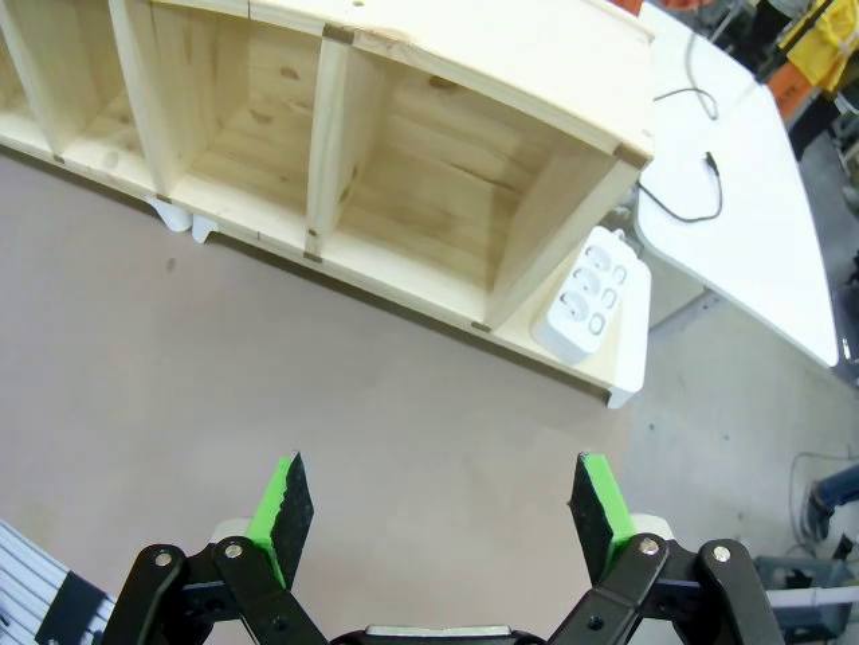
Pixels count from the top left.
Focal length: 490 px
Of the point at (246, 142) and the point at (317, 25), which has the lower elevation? the point at (246, 142)
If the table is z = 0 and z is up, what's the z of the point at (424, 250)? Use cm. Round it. 7 centimetres
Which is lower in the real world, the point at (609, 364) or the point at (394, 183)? the point at (609, 364)
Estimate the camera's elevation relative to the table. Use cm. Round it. 50 centimetres
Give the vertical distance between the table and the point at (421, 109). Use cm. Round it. 15 centimetres
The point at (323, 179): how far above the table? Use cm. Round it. 18 centimetres
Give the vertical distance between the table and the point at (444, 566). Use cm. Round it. 0 centimetres
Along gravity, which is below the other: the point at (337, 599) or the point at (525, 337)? the point at (337, 599)
